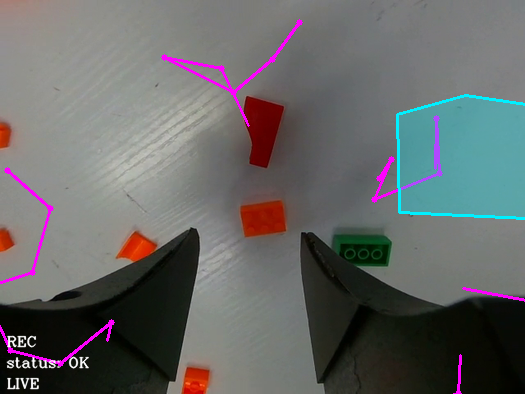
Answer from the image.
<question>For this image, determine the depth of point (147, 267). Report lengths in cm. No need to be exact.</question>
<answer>About 10 cm.</answer>
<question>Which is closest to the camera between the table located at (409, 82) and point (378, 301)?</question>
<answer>Point (378, 301).</answer>
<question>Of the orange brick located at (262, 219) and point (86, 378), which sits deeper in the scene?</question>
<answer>I think the orange brick located at (262, 219).</answer>
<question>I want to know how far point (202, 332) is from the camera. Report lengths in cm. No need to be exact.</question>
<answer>Roughly 21 cm from the viewpoint.</answer>
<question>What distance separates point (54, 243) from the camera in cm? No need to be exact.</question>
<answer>It's roughly 19 cm from the lens.</answer>
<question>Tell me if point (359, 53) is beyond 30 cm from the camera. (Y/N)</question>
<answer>N</answer>
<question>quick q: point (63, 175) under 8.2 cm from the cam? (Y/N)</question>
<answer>N</answer>
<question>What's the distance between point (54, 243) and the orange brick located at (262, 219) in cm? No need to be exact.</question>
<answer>It comes to 12 cm.</answer>
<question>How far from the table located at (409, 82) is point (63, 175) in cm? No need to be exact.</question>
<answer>Approximately 19 cm.</answer>
